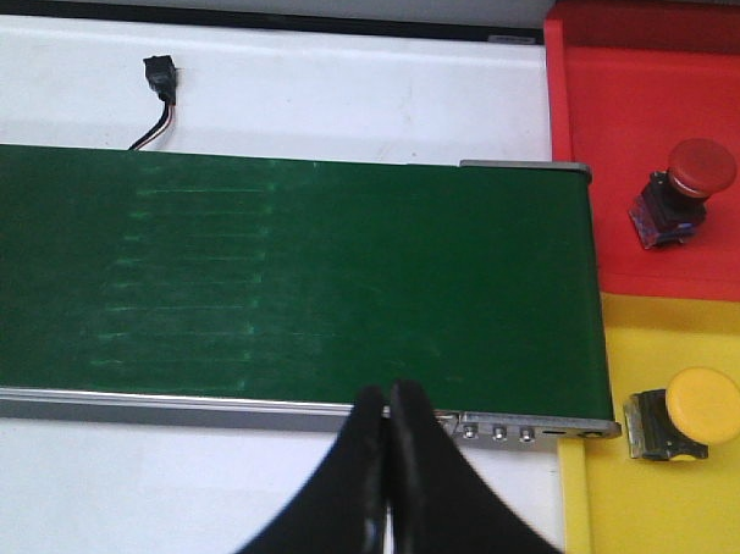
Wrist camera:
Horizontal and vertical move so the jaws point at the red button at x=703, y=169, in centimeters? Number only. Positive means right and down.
(+18.1, -0.1)

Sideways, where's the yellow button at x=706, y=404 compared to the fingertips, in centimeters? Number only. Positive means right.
+15.1

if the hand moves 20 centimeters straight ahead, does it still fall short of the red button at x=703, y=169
Yes

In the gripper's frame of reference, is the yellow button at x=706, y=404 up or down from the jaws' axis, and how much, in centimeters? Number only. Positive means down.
+9.5

